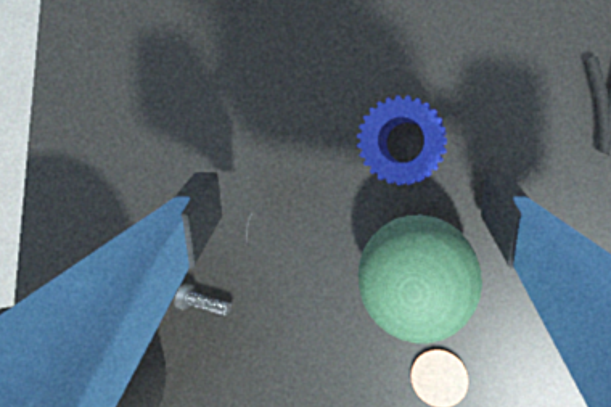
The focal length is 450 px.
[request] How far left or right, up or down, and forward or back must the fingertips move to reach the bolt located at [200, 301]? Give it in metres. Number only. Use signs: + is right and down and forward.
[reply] [-0.06, 0.05, 0.01]
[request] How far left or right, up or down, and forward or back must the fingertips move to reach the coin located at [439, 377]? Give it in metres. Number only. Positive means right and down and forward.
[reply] [0.03, 0.06, -0.02]
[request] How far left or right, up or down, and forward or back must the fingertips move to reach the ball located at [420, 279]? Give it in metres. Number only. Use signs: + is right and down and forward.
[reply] [0.02, 0.01, -0.03]
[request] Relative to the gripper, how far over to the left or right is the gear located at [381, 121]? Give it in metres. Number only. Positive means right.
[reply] 0.01
